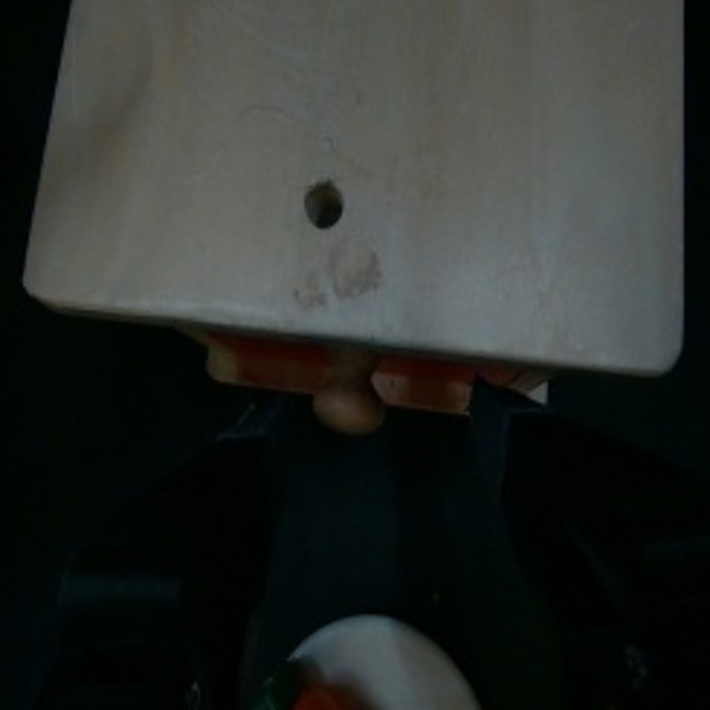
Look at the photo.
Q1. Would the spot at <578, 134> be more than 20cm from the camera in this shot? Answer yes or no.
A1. no

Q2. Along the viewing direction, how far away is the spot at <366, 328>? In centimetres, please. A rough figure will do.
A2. approx. 10cm

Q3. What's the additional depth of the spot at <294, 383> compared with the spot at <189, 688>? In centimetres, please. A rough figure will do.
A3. approx. 14cm

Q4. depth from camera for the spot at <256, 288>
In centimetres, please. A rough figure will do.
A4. approx. 11cm

